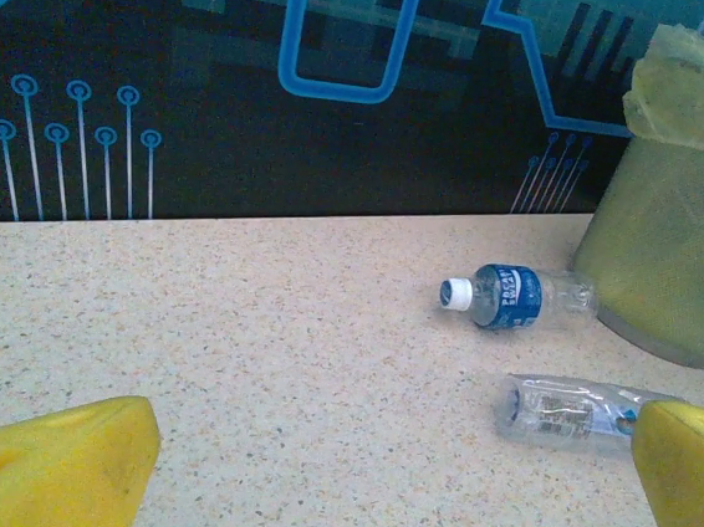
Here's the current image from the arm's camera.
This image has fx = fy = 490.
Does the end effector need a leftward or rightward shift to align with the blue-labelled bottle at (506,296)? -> right
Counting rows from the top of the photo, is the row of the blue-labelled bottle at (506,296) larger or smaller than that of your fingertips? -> smaller
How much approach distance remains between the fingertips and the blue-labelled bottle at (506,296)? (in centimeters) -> 32 cm
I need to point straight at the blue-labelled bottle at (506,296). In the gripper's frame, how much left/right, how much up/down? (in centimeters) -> 10 cm to the right, then 17 cm down
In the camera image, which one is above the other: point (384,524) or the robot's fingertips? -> the robot's fingertips
